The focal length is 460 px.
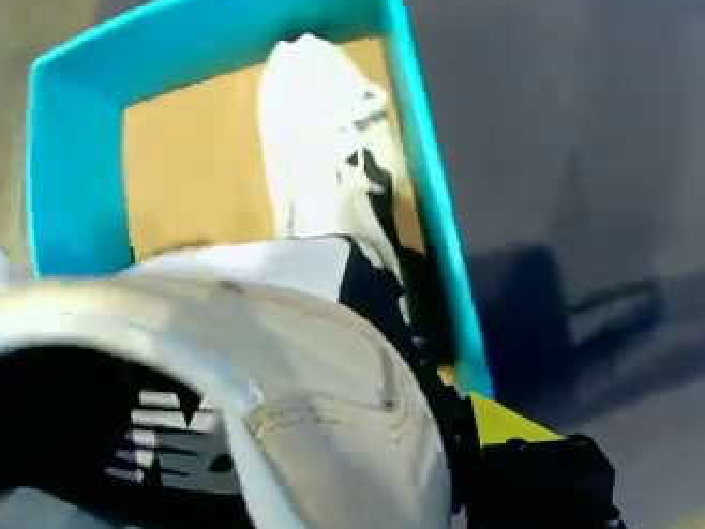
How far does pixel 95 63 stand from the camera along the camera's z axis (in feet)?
1.02

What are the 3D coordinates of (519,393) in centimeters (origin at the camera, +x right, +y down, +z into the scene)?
(14.8, 12.0, 38.1)

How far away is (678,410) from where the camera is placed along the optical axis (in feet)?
1.19

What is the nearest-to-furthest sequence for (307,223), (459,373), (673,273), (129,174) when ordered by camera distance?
(307,223) → (459,373) → (673,273) → (129,174)

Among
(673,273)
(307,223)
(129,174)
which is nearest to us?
(307,223)

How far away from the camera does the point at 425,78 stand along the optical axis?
386mm

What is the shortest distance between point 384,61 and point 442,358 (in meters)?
0.27

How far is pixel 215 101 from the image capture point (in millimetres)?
404

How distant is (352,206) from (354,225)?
0.046 feet

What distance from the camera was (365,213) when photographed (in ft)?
0.96

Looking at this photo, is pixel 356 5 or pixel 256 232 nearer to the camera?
pixel 356 5

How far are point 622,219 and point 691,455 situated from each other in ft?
0.93

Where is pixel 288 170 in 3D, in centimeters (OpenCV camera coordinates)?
(-4.5, -6.4, 30.7)

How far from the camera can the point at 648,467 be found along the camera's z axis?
36.7cm

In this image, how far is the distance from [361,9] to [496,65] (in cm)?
13.9

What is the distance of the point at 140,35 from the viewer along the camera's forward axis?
0.30m

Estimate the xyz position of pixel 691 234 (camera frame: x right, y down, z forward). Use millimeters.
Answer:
(333, -23, 358)

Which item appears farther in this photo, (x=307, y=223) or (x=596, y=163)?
(x=596, y=163)

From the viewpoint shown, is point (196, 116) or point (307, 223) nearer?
point (307, 223)

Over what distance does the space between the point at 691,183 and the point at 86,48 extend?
568mm

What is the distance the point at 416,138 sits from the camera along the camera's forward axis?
0.27 meters

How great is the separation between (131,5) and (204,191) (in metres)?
0.26

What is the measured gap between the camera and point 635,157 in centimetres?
36.4
